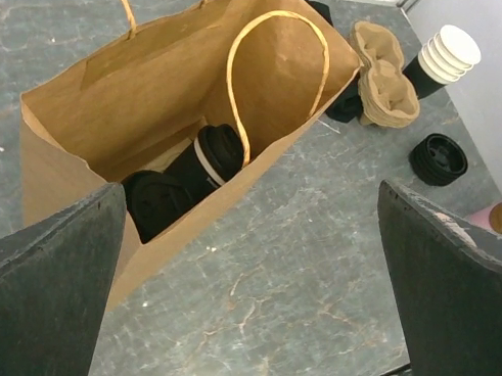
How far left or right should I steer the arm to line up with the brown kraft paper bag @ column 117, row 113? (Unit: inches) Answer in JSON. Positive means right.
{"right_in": -4.8}
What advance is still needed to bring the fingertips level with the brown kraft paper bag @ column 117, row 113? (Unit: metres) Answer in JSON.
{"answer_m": 0.188}
